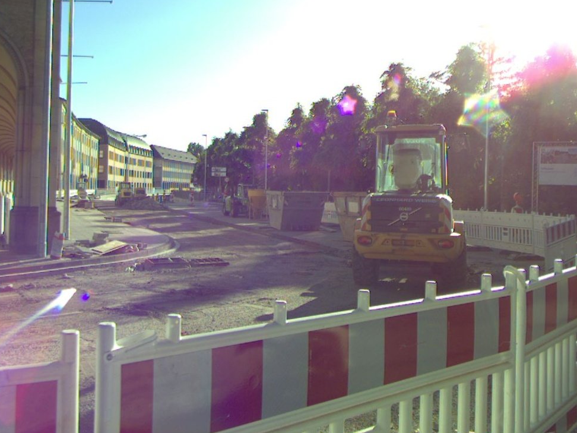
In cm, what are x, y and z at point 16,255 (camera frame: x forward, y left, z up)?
(1105, 533, -74)

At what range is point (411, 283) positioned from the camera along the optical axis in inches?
415

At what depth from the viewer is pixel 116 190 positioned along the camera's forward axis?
5909cm

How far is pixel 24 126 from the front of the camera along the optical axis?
39.1ft

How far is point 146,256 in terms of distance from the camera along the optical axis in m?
12.8

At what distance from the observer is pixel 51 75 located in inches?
472

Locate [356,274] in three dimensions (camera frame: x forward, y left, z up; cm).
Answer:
(1050, -117, -97)

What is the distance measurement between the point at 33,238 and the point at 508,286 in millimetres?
9083

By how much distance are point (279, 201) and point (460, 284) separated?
13.6m

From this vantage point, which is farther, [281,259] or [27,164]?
[281,259]

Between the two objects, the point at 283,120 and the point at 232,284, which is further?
the point at 283,120

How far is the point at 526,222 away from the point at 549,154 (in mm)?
12196

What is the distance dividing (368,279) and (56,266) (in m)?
5.84

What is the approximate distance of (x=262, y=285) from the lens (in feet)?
32.2

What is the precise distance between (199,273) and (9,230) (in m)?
4.32

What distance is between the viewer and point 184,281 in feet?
32.7

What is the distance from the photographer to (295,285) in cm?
992

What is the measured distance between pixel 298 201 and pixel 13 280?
14.7 meters

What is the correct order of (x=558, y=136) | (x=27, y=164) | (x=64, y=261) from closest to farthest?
(x=64, y=261) < (x=27, y=164) < (x=558, y=136)

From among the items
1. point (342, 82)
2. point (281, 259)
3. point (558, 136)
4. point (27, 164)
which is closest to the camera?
point (27, 164)

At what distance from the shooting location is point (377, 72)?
43.7 metres

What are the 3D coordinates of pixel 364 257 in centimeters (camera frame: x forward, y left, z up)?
(1031, -129, -67)
